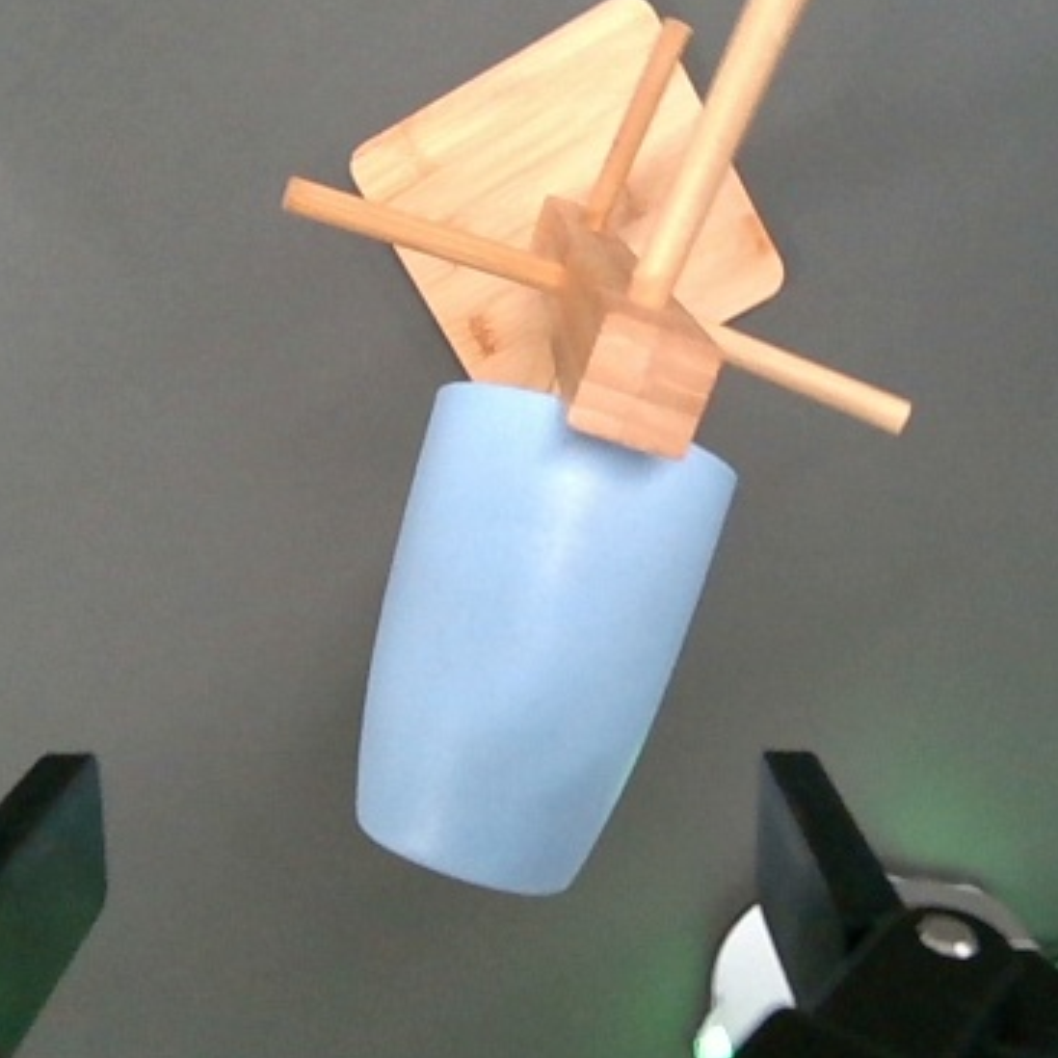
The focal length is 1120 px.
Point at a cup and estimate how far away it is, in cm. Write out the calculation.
Position in the image: (553, 544)
Opposite edges: (385, 597), (662, 690)
Size in pixels = sqrt((662 - 385)**2 + (690 - 597)**2) = 292 px
Actual size ~ 6.7 cm
Depth = focal length * actual size / size in pixels = 1120 * 6.7 / 292 = 25.7 cm
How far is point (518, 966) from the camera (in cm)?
65.0
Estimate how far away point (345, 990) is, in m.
0.656
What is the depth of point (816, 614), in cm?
59.3
